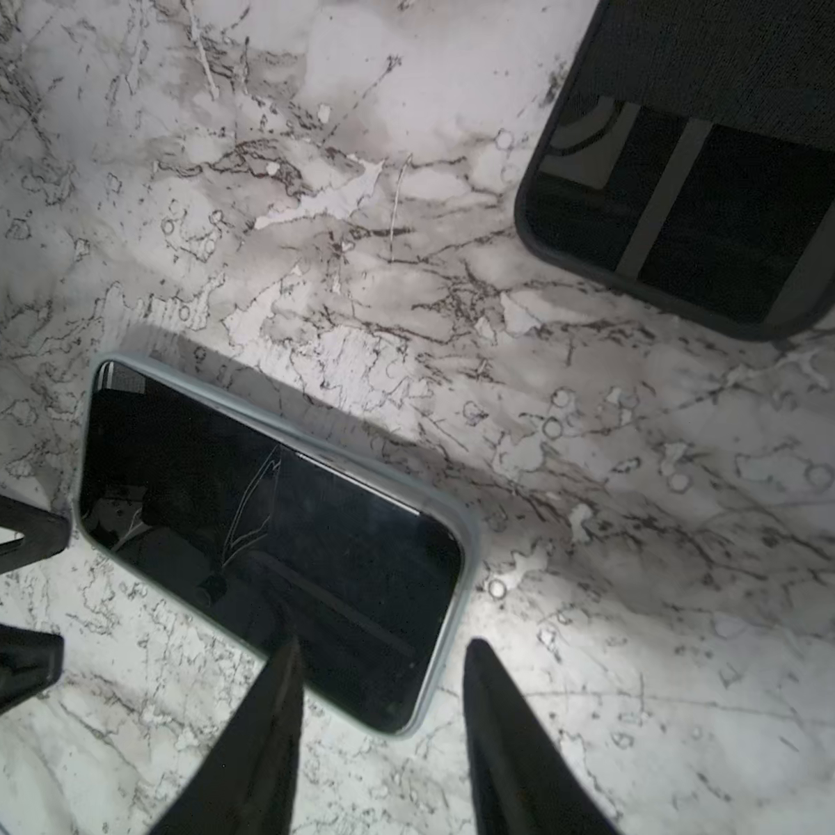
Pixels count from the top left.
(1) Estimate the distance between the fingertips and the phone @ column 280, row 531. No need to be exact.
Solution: 3 in.
